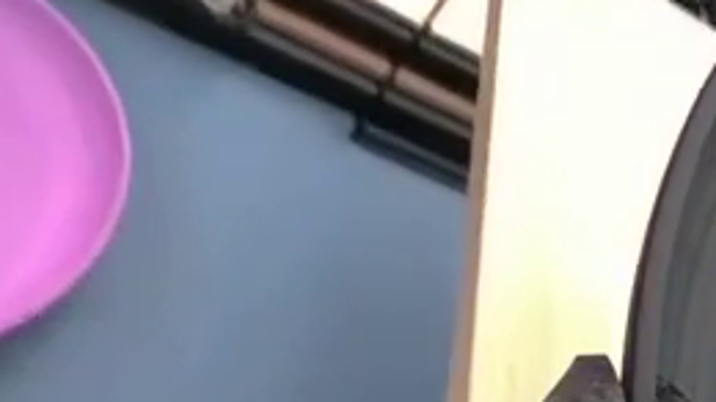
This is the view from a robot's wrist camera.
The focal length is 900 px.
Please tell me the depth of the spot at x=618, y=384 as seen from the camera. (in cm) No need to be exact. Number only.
9

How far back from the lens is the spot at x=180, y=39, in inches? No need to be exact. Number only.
17

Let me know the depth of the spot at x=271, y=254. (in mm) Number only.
383

